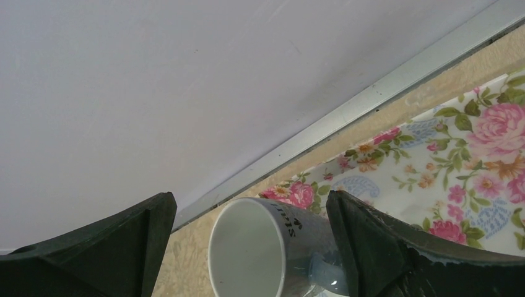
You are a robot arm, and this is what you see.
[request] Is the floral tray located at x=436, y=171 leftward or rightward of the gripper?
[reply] right
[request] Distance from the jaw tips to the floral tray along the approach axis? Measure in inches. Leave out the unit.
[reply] 0.9
